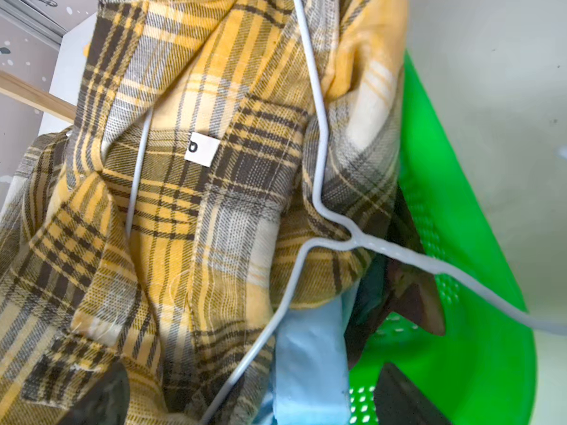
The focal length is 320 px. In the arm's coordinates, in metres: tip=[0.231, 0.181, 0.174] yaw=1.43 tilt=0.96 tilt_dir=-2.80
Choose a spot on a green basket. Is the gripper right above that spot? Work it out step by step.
Green basket: pixel (470, 369)
Spot straight below the gripper: (340, 357)
Offset right in the picture ≈ 0.054 m
Offset up in the picture ≈ -0.001 m
Picture right, in the arm's axes = (cos(yaw), sin(yaw)) = (cos(1.43), sin(1.43)) = (0.140, 0.990)
Picture up, in the arm's axes = (-sin(yaw), cos(yaw)) = (-0.990, 0.140)
Move = offset right * picture right + offset up * picture up = 0.054 * (0.140, 0.990) + (-0.001) * (-0.990, 0.140) = (0.009, 0.053) m
Goal = tip + move = (0.231, 0.181) + (0.009, 0.053) = (0.240, 0.234) m
Distance to move = sqrt(0.009^2 + 0.053^2) = 0.054 m
Lined up (within 0.02 m)? 0.054 >= 0.02, so no
